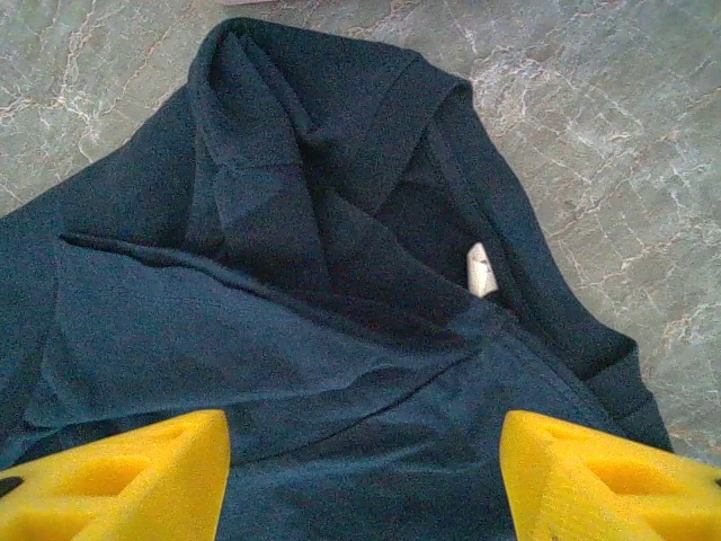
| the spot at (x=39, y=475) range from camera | 6.5 cm |
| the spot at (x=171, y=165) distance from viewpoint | 20.0 cm |
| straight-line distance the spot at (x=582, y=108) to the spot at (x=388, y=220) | 10.4 cm |
